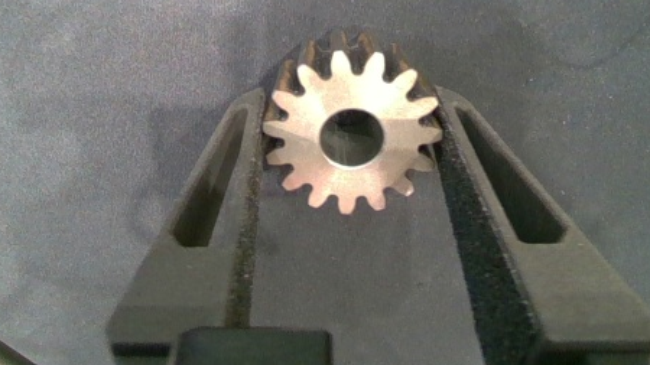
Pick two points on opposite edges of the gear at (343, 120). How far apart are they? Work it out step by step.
Real span ≈ 3.7 cm
Edges: (273, 102), (427, 143)
Span in the image = √((427 − 273)² + (143 − 102)²) = 159 px
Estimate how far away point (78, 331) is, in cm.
17.4
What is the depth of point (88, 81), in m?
0.133
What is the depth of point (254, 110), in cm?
11.0
